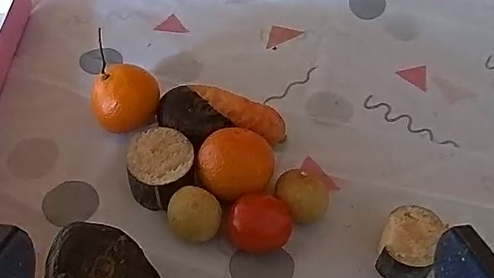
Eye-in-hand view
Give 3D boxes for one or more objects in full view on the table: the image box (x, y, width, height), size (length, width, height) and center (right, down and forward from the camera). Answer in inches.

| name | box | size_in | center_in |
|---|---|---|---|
| red tomato | [226, 194, 68, 59] | [1.2, 0.9, 0.8] | [0.2, 1.7, 9.0] |
| small green-yellow fruit | [166, 186, 56, 57] | [1.0, 0.7, 0.8] | [-1.0, 1.6, 9.0] |
| small green-yellow fruit | [274, 169, 56, 55] | [1.0, 0.8, 0.7] | [1.1, 1.2, 9.6] |
| orange fruit | [196, 127, 79, 74] | [1.4, 1.2, 1.1] | [-0.3, 0.7, 9.7] |
| cut eggplant piece | [126, 127, 69, 84] | [1.3, 1.3, 1.0] | [-1.7, 0.7, 9.7] |

